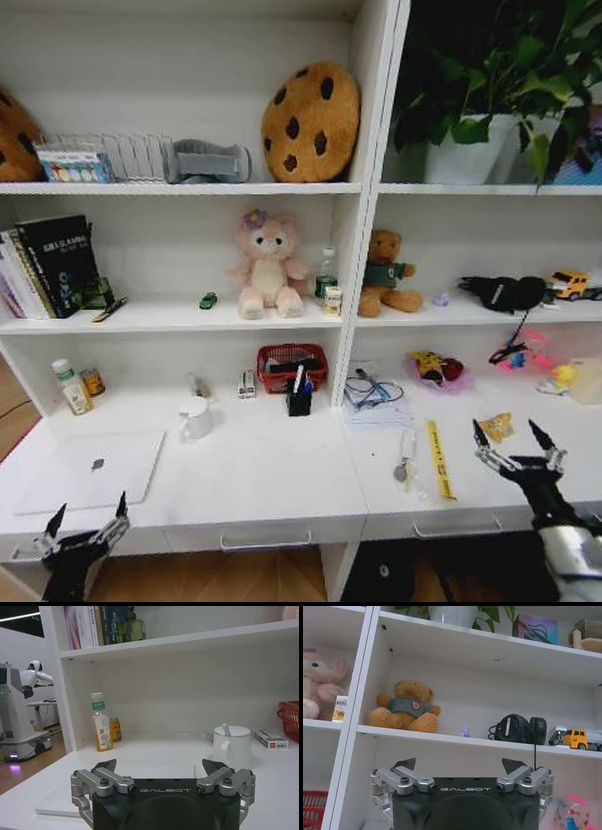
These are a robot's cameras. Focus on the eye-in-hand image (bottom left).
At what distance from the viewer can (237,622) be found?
2.156 ft

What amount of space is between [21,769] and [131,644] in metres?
2.49

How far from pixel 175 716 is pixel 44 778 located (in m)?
0.52

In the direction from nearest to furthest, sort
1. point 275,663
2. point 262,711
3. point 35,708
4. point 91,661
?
point 275,663
point 262,711
point 91,661
point 35,708

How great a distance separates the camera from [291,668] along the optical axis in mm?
647

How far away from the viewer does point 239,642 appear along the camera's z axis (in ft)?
1.87

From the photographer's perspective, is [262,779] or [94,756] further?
[94,756]

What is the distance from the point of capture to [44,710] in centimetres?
404.5

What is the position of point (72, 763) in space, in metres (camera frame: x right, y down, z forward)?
(-0.241, 0.136, 0.568)

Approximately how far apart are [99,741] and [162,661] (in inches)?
15.85

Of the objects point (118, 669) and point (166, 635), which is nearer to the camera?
point (166, 635)

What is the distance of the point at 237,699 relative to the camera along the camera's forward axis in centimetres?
71.2

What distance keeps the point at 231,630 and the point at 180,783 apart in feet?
1.52

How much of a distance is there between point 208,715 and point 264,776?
36.8 cm

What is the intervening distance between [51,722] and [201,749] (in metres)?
4.54

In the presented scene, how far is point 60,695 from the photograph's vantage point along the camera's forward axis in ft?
2.90

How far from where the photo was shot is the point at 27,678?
2.67 metres

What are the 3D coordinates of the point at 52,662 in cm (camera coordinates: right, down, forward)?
(-44.7, -26.3, 84.2)

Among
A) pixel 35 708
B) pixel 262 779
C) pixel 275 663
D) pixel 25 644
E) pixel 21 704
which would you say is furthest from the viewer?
pixel 25 644

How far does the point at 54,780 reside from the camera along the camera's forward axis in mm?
474

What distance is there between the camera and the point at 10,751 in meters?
2.48

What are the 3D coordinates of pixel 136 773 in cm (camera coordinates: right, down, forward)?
(-3.3, 13.1, 44.8)
